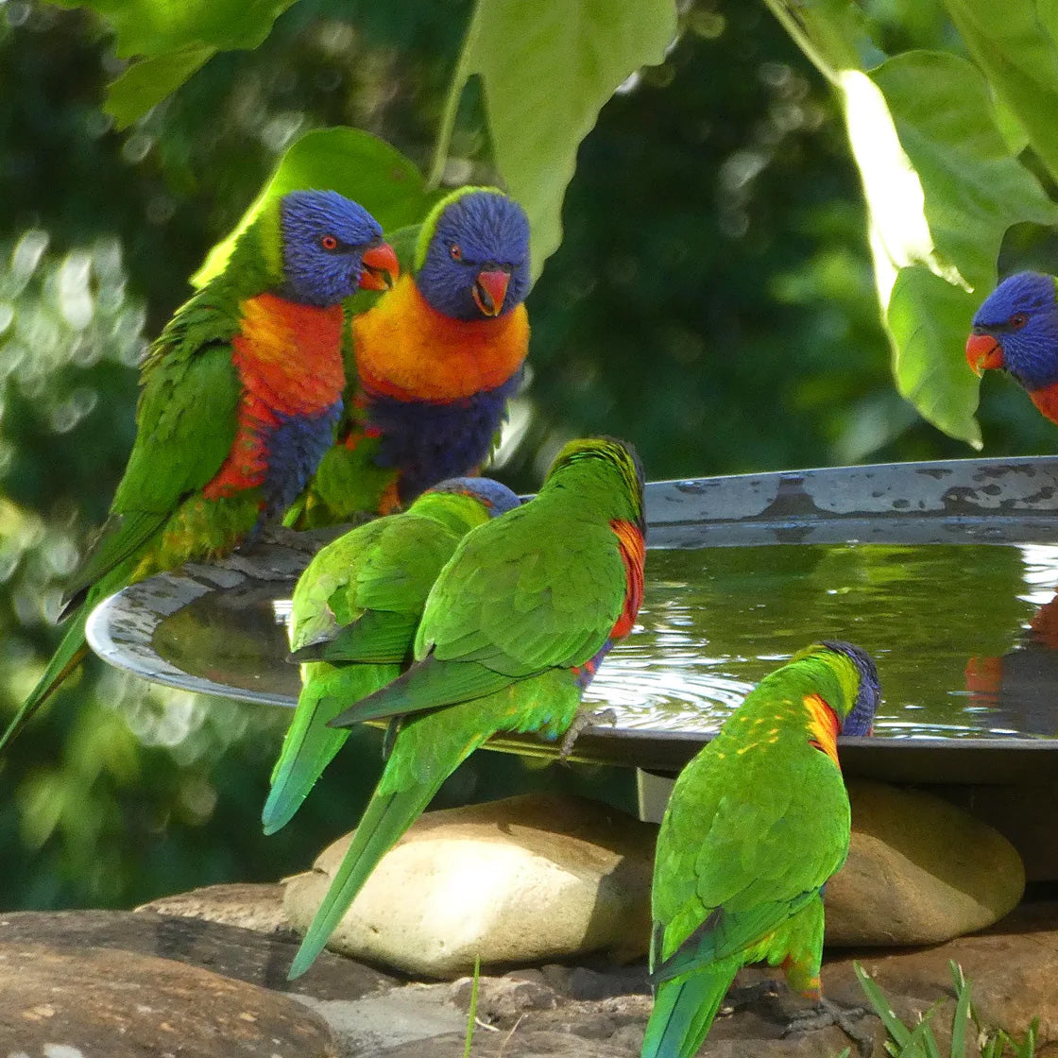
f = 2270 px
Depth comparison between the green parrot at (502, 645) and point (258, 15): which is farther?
the green parrot at (502, 645)
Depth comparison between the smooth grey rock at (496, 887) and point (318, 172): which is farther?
the smooth grey rock at (496, 887)
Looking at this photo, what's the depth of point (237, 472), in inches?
about 60.8in
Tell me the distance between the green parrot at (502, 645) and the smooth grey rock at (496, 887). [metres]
about 0.175m
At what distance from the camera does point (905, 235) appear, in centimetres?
about 63.2cm
